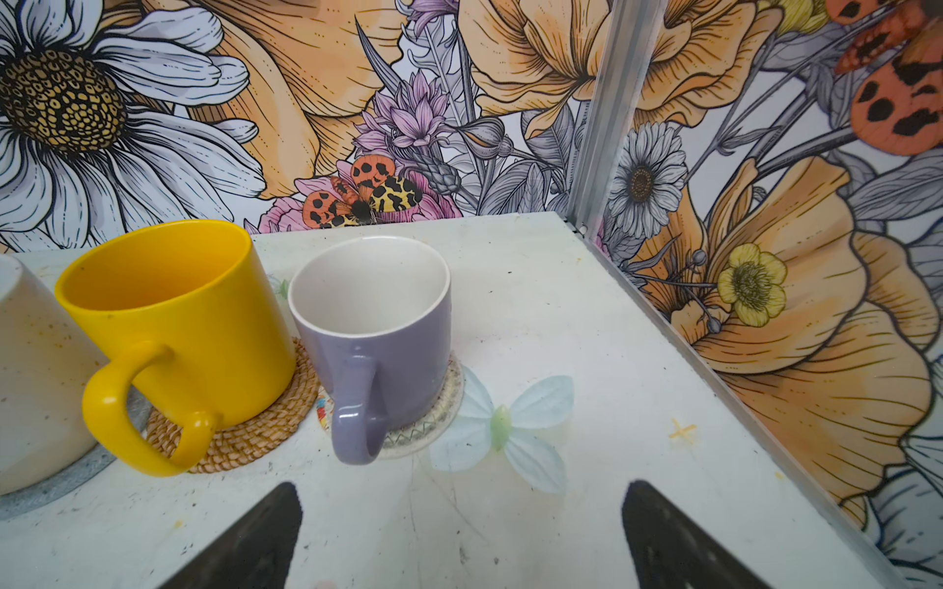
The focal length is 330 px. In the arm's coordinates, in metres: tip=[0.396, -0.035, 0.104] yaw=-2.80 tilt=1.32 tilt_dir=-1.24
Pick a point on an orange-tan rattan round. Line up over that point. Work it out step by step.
Orange-tan rattan round: at (256, 438)
Where the gripper would land: below the picture
Gap right in the picture ≈ -0.126 m
Gap up in the picture ≈ 0.072 m
Picture right, in the arm's axes = (cos(yaw), sin(yaw)) = (cos(-2.80), sin(-2.80)) = (-0.942, -0.335)
Picture up, in the arm's axes = (-sin(yaw), cos(yaw)) = (0.335, -0.942)
Move = gap right * picture right + gap up * picture up = -0.126 * (-0.942, -0.335) + 0.072 * (0.335, -0.942) = (0.143, -0.026) m
Target = tip + move = (0.396, -0.035) + (0.143, -0.026) = (0.539, -0.061) m
Distance to move = sqrt(0.143^2 + (-0.026)^2) = 0.145 m
Already lined up (within 0.02 m)? 0.145 >= 0.02, so no
